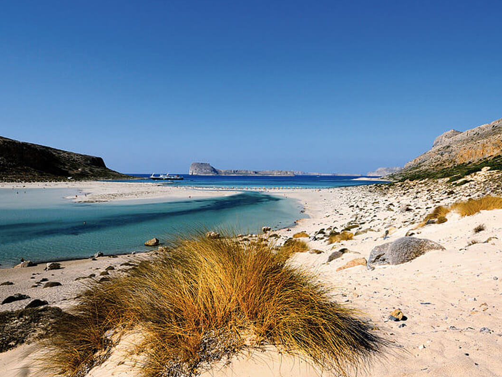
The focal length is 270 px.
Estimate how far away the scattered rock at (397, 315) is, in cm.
340.2
